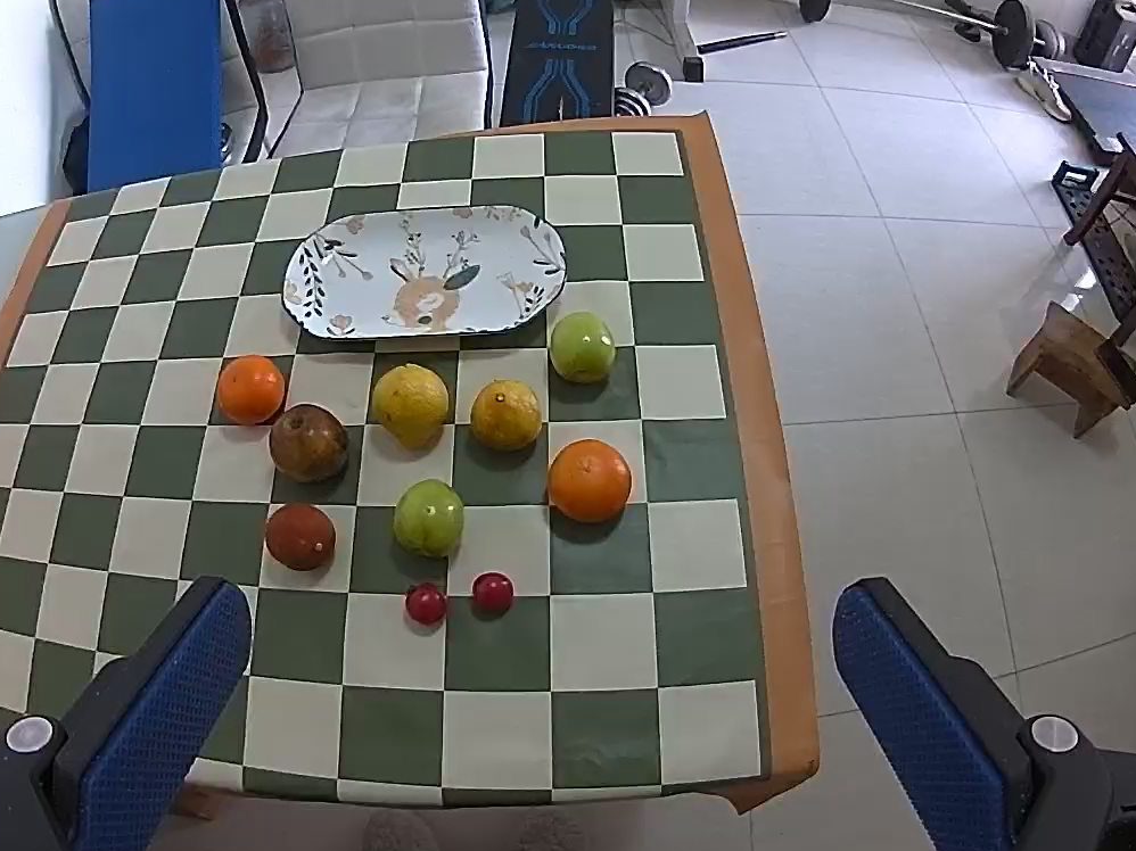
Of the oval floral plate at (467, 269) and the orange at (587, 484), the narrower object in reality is the orange.
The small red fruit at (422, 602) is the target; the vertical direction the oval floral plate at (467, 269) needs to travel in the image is down.
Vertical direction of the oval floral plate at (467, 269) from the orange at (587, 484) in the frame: up
